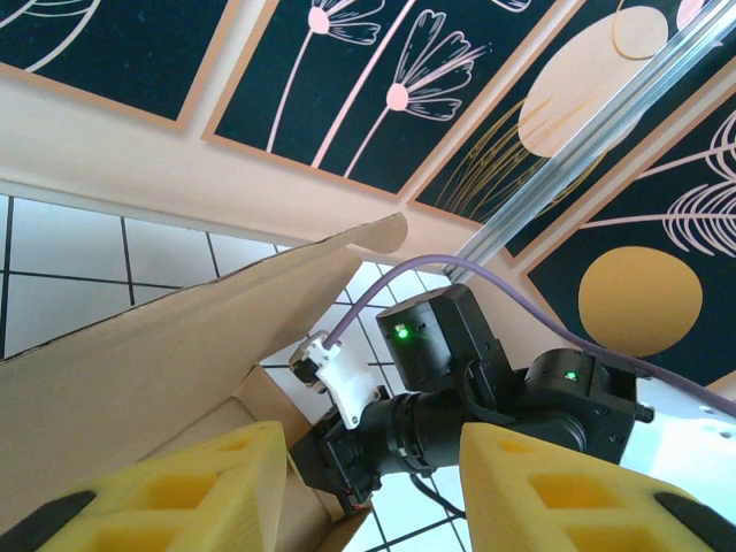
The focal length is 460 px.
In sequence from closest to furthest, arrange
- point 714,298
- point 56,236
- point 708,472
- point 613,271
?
point 708,472
point 56,236
point 714,298
point 613,271

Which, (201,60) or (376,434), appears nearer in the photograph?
(376,434)

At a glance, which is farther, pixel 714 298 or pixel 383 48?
pixel 714 298

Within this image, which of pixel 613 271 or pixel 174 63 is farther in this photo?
pixel 613 271

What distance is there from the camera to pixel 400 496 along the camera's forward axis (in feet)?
1.582

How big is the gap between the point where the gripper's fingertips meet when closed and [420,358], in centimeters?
22.1

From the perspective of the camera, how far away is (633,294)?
72.9 centimetres

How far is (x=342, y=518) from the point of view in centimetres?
41.6

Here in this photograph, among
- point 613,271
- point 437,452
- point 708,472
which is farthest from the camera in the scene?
point 613,271

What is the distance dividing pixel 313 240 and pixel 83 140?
34.6cm

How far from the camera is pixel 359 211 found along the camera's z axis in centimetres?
72.3

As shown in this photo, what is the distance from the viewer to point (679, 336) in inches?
26.61

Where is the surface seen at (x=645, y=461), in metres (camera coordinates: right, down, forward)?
(0.156, 0.102, 0.250)

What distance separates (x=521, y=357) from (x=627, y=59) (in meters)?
0.519

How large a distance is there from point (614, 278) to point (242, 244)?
59.8 cm

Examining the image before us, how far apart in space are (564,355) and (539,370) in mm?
22

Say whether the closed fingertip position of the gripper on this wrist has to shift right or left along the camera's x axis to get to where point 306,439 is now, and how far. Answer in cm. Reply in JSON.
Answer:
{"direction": "left", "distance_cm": 5.0}

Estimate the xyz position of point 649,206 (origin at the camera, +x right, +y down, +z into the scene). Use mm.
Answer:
(455, -116, 724)

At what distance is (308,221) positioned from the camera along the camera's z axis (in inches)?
27.39

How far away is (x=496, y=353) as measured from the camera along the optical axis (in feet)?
1.045

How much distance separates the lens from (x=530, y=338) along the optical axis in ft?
2.754

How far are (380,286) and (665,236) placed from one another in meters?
0.579

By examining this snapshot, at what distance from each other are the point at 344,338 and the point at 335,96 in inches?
11.95

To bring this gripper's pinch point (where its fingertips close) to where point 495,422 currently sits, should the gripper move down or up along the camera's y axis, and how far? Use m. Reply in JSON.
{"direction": "down", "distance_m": 0.053}

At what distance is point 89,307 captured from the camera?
16.32 inches

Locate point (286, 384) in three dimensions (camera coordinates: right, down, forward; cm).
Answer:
(-8.5, 11.5, 49.2)

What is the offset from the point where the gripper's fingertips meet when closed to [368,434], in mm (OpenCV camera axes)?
(1, 85, 256)
